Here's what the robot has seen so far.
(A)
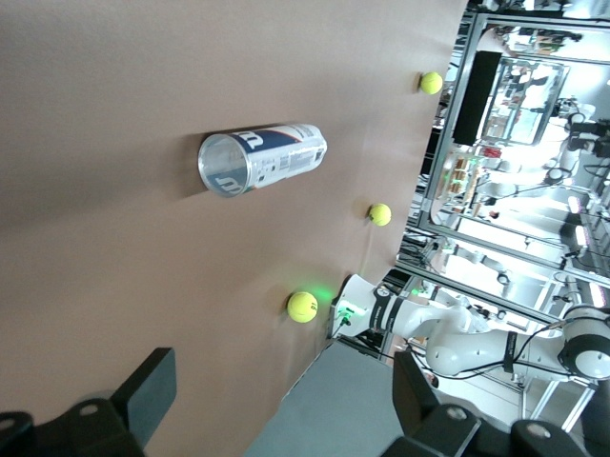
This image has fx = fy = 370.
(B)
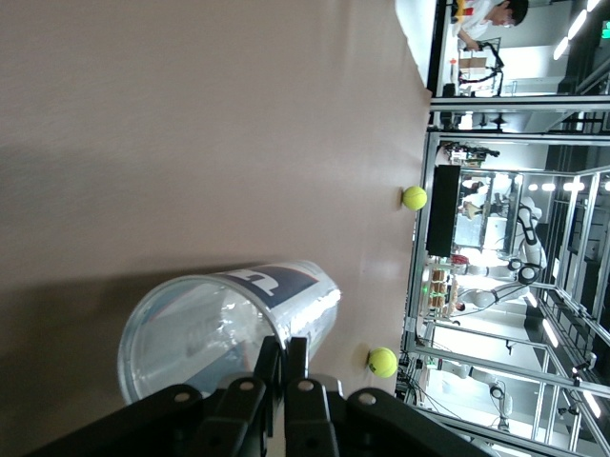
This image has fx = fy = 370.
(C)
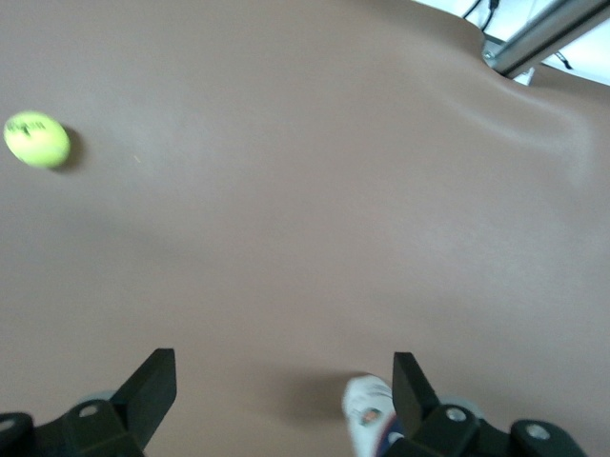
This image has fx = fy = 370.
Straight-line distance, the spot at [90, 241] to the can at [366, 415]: 45.0 cm.
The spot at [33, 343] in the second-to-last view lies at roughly 15.7 cm from the camera.
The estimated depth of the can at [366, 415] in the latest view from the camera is 44.4 cm.
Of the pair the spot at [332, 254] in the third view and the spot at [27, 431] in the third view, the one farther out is the spot at [332, 254] in the third view.
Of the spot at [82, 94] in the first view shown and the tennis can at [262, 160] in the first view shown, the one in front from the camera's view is the spot at [82, 94] in the first view shown.
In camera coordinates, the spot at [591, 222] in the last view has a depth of 54.8 cm.
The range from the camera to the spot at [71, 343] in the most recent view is 54.1 cm.
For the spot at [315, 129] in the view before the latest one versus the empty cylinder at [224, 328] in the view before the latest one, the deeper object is the spot at [315, 129] in the view before the latest one.
